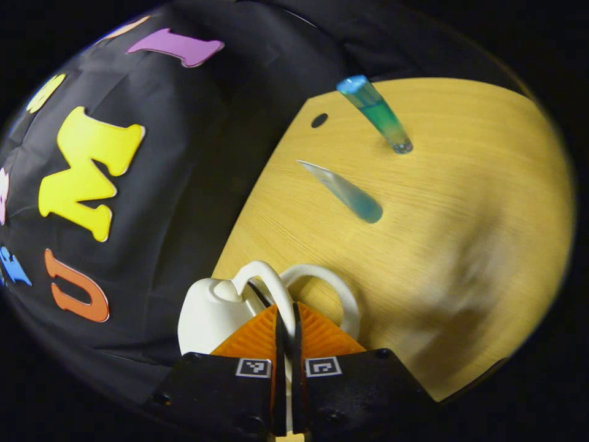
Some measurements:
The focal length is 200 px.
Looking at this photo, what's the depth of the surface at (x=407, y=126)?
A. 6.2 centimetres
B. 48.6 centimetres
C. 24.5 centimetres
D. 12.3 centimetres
C
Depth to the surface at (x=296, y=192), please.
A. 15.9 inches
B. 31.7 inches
A
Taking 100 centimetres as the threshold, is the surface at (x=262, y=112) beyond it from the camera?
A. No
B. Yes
A
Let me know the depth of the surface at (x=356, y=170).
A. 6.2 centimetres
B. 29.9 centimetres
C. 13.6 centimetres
B
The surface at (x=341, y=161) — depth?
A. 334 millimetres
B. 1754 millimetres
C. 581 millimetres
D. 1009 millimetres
A
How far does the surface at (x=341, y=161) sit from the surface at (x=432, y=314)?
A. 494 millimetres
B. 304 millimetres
B
